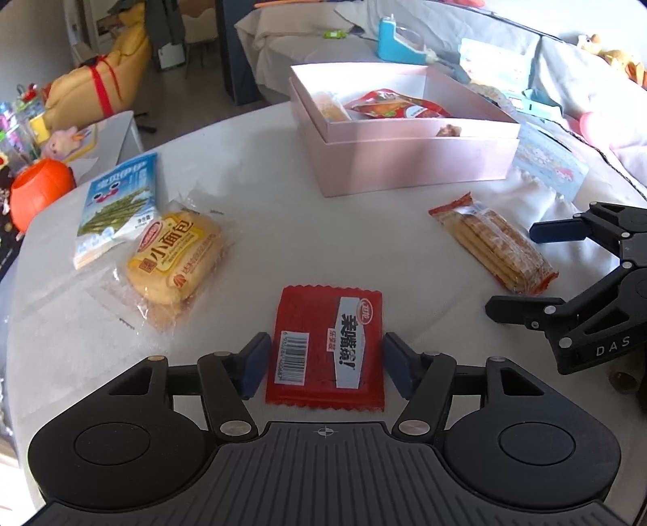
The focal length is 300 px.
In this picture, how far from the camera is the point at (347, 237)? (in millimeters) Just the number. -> 217
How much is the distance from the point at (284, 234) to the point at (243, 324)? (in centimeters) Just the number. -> 7.7
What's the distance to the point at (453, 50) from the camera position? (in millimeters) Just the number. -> 955
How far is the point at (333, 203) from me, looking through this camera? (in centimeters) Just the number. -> 24.2
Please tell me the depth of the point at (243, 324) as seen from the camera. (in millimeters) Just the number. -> 173
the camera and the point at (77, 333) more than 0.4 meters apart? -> no
